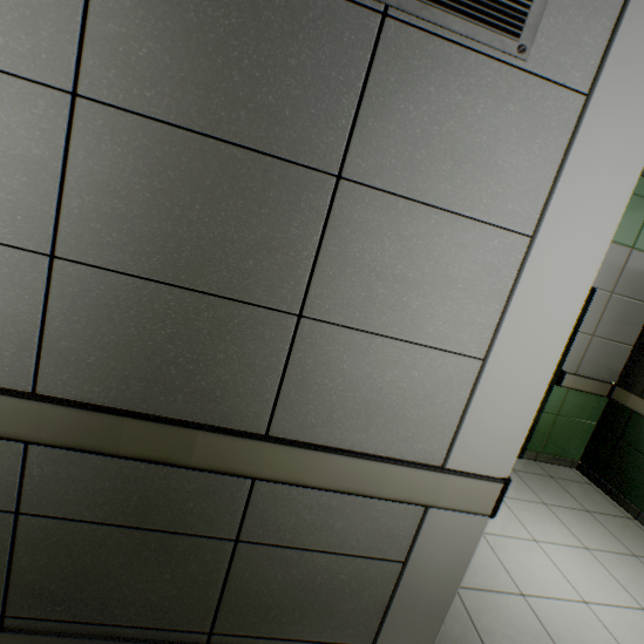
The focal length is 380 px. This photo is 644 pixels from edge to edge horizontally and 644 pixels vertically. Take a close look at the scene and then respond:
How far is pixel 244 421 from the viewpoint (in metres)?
1.42

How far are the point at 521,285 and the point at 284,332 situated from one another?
34.8 inches

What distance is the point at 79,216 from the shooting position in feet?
3.75

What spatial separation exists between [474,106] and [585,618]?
320cm

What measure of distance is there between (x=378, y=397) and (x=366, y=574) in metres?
0.85

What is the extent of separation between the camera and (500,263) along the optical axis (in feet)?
4.51

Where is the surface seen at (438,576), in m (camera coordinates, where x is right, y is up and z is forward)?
(0.51, -1.12, 1.73)

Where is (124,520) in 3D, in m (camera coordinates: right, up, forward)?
(-0.76, -0.76, 1.47)

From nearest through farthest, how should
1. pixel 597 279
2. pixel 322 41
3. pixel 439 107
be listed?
pixel 322 41 → pixel 439 107 → pixel 597 279

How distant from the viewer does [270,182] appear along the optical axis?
1190mm

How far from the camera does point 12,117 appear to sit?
3.43 feet

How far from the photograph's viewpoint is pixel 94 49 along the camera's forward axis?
103cm

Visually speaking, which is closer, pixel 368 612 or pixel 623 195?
pixel 623 195

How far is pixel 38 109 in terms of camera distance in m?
1.05

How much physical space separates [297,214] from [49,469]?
1278 mm

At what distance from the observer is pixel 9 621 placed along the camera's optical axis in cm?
153

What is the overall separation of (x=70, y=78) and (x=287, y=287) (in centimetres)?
88

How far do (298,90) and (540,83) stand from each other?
80 cm

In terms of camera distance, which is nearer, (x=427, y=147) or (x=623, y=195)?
(x=427, y=147)

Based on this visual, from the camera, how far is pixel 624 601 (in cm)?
282

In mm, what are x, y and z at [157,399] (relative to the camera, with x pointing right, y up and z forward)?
(-589, -274, 1347)

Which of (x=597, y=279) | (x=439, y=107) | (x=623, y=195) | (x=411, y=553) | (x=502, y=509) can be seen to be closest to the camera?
(x=439, y=107)

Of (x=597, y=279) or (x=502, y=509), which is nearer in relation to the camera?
(x=502, y=509)
